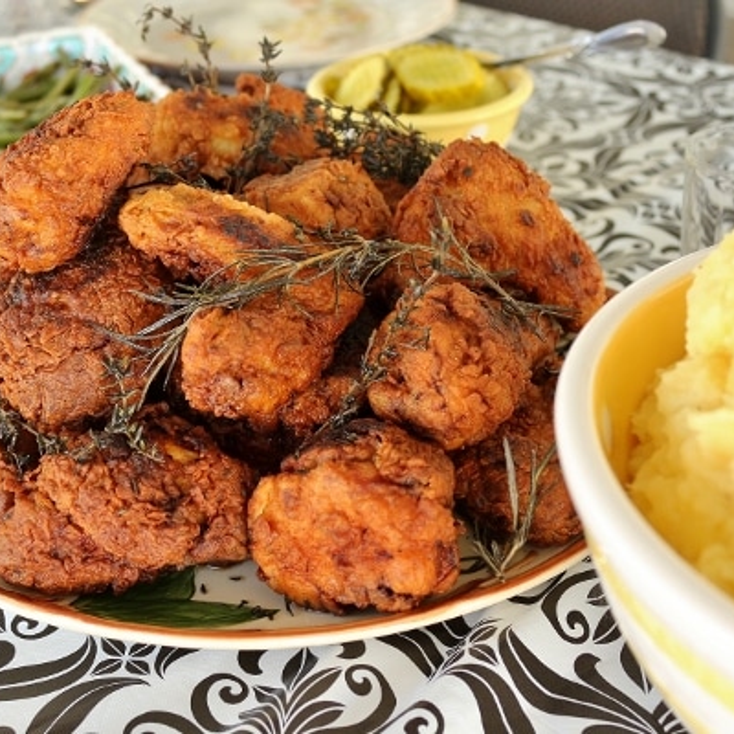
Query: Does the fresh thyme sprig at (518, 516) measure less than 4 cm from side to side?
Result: Yes
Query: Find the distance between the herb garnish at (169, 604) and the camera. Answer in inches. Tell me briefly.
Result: The depth of the herb garnish at (169, 604) is 28.0 in.
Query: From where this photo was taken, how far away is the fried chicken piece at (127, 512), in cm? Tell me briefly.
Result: The depth of the fried chicken piece at (127, 512) is 70.9 cm.
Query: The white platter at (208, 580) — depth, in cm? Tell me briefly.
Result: The depth of the white platter at (208, 580) is 73.1 cm.
